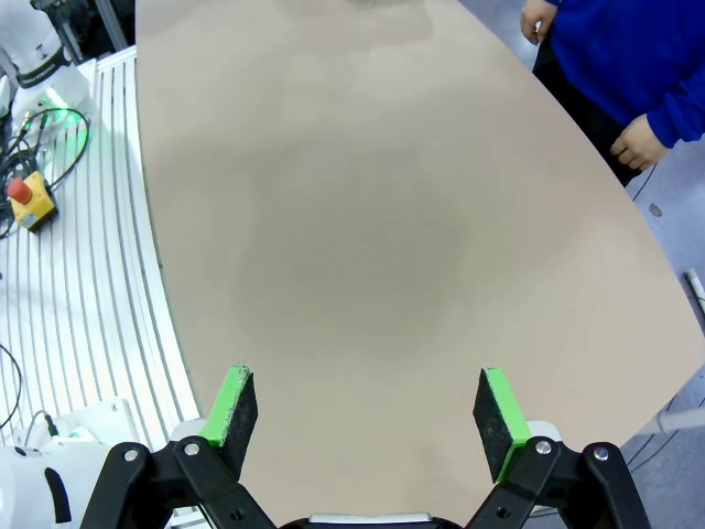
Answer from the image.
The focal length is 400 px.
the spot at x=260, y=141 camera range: 47 cm
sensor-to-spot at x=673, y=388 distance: 37 cm
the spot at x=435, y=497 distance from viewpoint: 33 cm
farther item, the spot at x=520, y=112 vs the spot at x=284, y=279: The spot at x=520, y=112
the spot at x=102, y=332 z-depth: 51 cm
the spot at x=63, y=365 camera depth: 49 cm
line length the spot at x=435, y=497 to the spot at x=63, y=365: 56 cm
